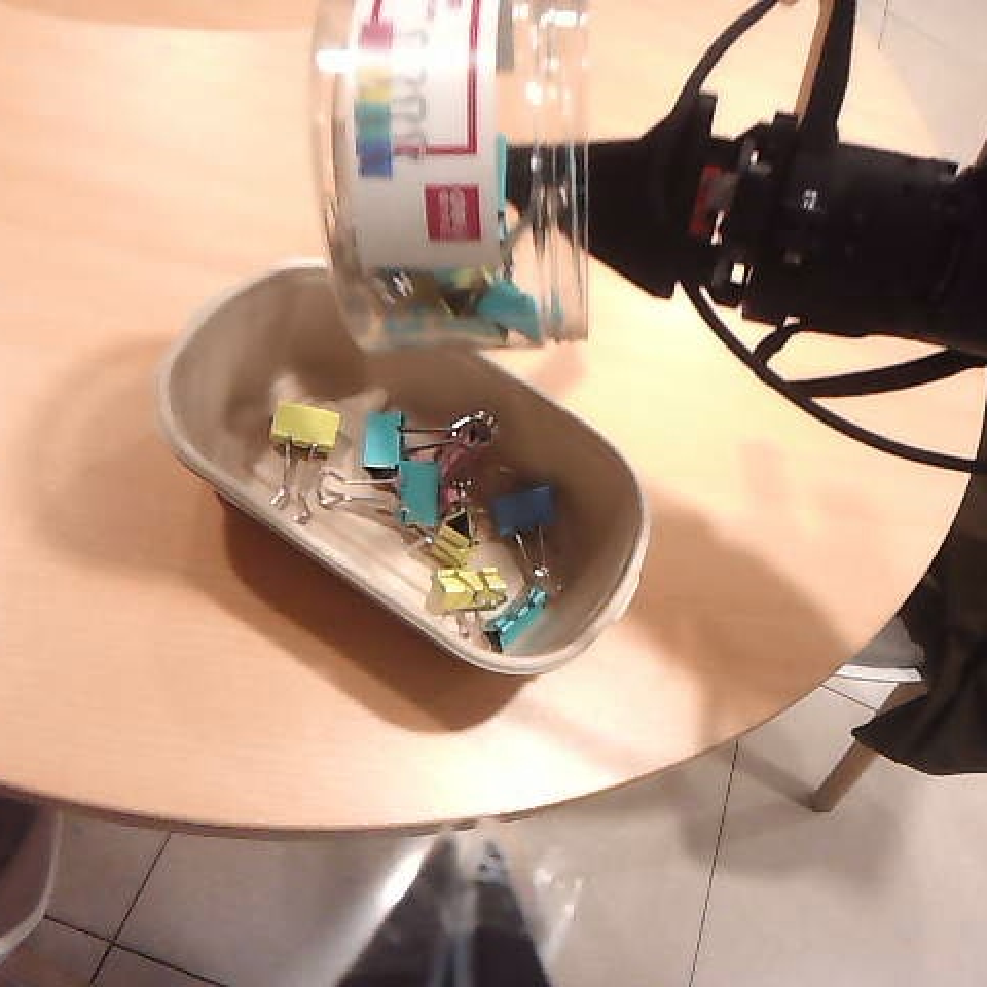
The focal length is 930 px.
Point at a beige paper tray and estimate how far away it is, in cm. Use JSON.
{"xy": [274, 344], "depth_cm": 37.8}
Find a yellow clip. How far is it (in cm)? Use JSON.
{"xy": [307, 426], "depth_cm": 37.8}
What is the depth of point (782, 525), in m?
0.45
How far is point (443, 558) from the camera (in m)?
0.37
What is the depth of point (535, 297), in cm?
26.8
